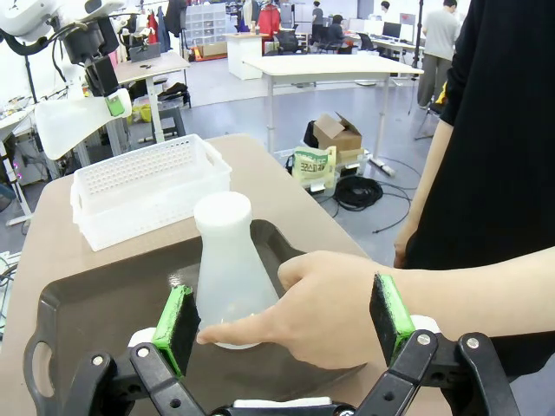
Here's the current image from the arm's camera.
Of the two, the spot at (415, 291) and the spot at (114, 267), the one nearest the camera is the spot at (415, 291).
The straight-line distance between the spot at (290, 226) and the spot at (323, 311) is 0.320 m.
Of the two, the spot at (323, 311) and the spot at (290, 226), the one nearest the camera is the spot at (323, 311).
The distance between the camera and the spot at (400, 227) comes out to 1.899 m.
The spot at (88, 100) is at a depth of 0.442 m.
The estimated distance from the spot at (88, 100) to the spot at (114, 267) is 0.287 m.
The scene depth at the spot at (390, 165) is 2.562 m.
